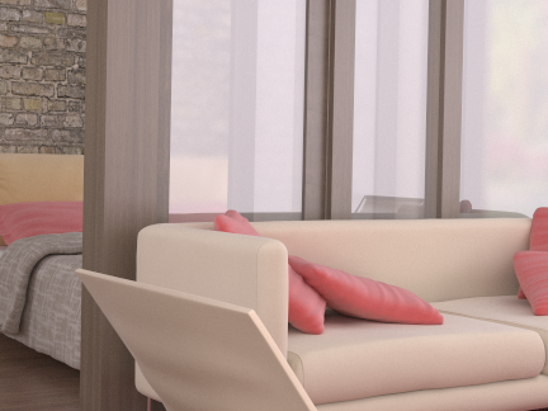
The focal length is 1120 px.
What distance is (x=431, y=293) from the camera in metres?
4.48

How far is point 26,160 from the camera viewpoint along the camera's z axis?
21.7ft

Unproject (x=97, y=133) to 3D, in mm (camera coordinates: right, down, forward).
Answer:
(-630, -257, 4060)

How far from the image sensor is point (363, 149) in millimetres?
4651

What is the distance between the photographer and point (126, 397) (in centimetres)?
408

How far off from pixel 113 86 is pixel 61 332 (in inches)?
55.6

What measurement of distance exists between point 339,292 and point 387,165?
117 cm

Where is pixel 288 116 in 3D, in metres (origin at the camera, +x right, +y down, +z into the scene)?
(0.06, -0.36, 4.51)

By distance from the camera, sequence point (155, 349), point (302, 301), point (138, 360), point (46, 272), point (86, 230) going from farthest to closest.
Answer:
point (46, 272), point (86, 230), point (302, 301), point (138, 360), point (155, 349)

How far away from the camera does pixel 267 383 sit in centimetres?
173

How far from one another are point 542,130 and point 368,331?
1.93m

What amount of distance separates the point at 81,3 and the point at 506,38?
2995 mm

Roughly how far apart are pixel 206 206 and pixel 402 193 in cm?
91

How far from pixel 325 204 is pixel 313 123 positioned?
34cm

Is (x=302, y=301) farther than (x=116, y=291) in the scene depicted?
Yes

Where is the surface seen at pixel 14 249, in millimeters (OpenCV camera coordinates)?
(-1249, 210, 5537)

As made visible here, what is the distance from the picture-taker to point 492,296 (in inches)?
183

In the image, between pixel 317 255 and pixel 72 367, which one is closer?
pixel 317 255

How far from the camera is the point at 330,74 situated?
180 inches

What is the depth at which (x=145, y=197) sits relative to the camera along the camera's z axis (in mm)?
4079

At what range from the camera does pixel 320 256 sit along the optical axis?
4.20 meters

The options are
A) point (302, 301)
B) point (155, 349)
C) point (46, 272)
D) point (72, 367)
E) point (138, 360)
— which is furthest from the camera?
point (46, 272)

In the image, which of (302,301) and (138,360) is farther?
(302,301)
